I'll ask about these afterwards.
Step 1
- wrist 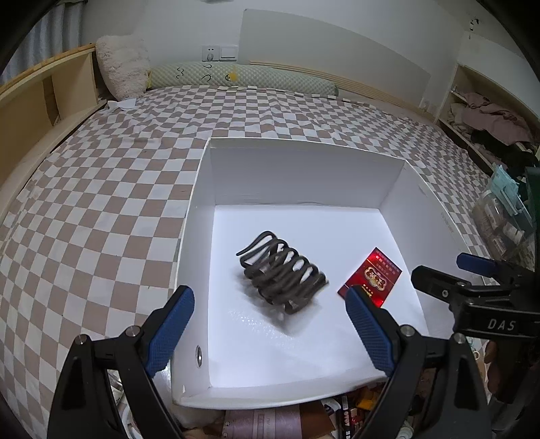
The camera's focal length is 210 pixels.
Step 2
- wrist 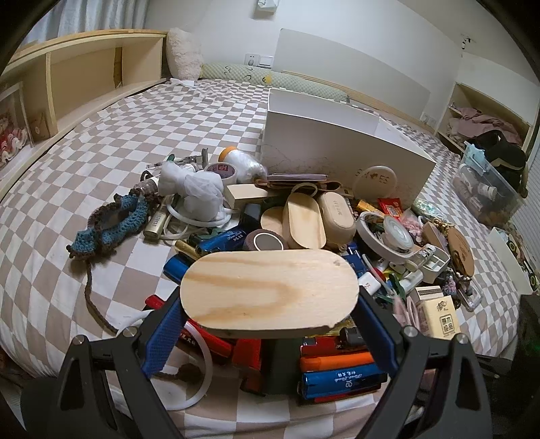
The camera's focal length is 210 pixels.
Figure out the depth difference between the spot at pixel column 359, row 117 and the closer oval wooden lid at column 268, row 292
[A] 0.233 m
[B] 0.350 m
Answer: B
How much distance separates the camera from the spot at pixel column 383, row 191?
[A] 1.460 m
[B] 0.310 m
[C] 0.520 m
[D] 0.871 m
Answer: B
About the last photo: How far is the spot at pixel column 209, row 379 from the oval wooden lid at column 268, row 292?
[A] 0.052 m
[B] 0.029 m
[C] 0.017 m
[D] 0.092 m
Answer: D
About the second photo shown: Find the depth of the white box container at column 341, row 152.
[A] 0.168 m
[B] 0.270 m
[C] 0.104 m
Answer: B
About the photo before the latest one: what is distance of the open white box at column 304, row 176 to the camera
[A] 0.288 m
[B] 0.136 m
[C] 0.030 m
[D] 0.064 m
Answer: A
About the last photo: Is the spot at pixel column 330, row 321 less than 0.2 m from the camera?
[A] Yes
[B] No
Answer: A
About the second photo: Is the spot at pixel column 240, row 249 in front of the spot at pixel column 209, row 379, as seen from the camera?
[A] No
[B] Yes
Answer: A
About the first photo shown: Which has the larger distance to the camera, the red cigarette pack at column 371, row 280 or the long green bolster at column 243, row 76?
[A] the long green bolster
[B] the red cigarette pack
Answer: A
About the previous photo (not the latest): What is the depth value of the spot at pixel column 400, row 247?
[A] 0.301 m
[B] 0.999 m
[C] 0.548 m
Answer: A
